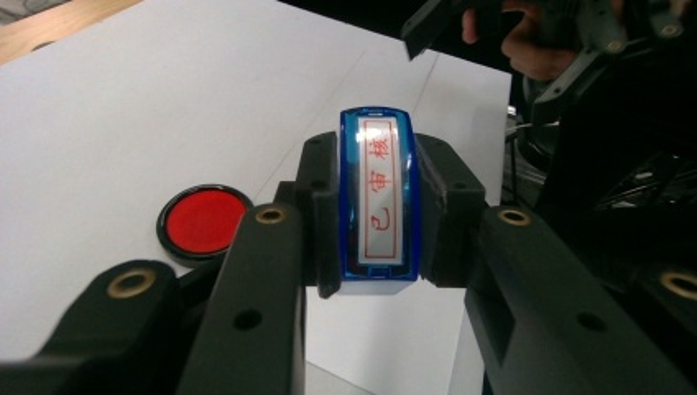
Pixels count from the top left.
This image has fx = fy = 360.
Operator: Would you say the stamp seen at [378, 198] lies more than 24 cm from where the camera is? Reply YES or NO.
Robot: NO.
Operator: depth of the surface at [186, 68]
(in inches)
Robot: Maybe 15.5 in.
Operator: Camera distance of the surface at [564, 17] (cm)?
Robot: 23.6 cm from the camera.
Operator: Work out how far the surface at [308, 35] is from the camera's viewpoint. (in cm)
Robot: The camera is 48.2 cm from the surface at [308, 35].
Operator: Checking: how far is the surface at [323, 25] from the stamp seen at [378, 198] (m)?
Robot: About 0.477 m, straight-line.
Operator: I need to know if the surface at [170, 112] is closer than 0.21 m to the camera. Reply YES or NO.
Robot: NO.
